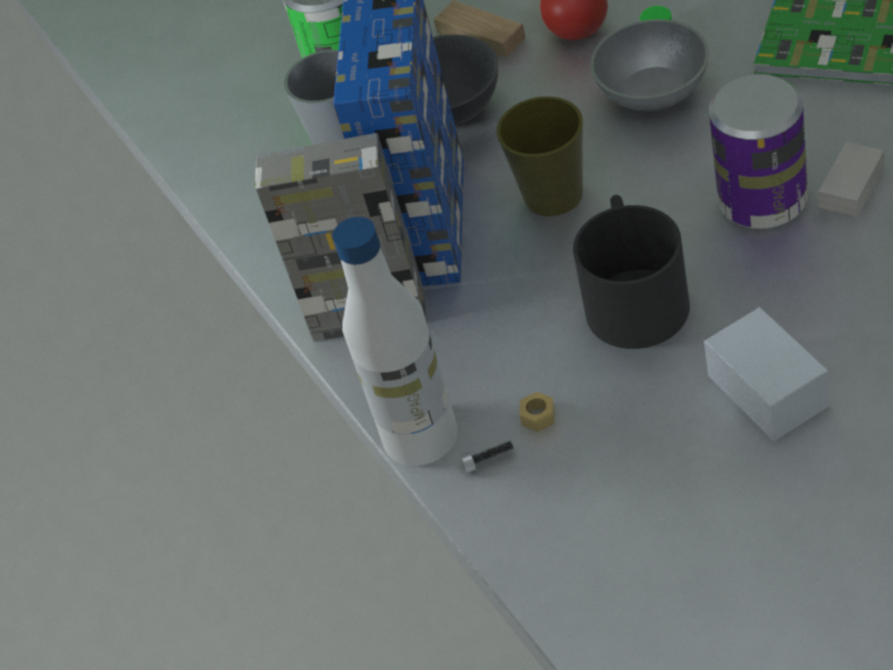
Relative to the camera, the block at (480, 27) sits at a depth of 168 centimetres.
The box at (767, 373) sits 132 centimetres from the camera.
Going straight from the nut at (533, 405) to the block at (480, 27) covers 45 centimetres.
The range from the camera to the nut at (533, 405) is 139 centimetres.
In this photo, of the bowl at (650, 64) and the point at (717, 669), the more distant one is the bowl at (650, 64).
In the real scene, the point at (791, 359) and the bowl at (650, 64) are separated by 41 centimetres, point to point.
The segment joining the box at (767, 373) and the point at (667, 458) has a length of 10 centimetres.
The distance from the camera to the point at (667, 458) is 134 centimetres.
